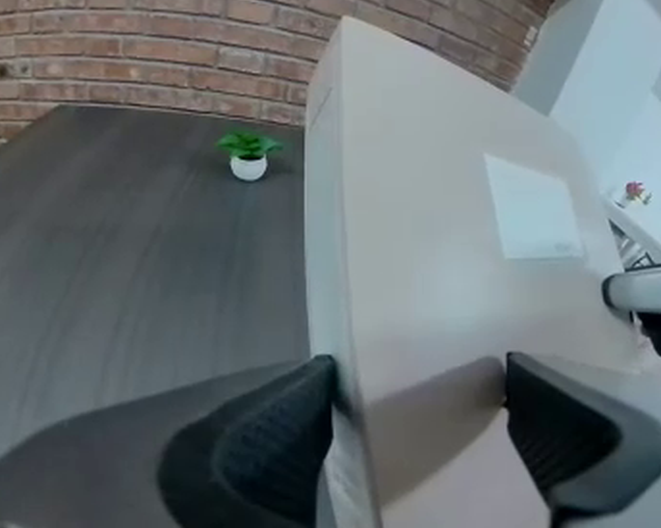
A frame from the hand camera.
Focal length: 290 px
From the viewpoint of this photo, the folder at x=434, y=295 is 9.1 cm away.
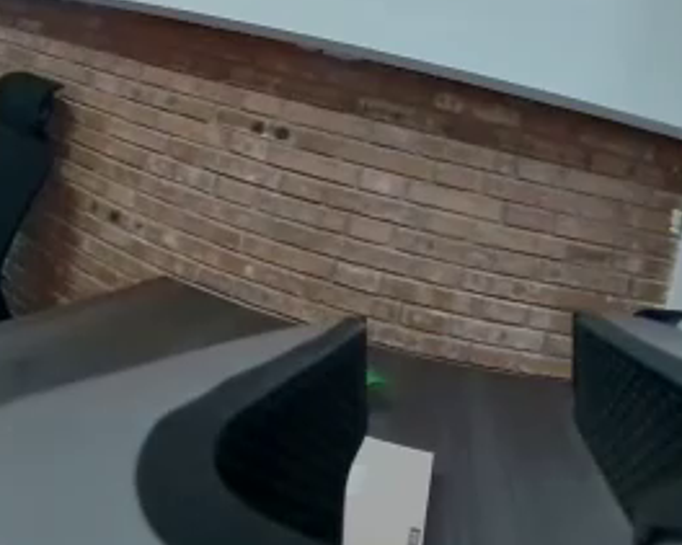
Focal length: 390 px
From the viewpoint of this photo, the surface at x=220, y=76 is 98.6 cm away.
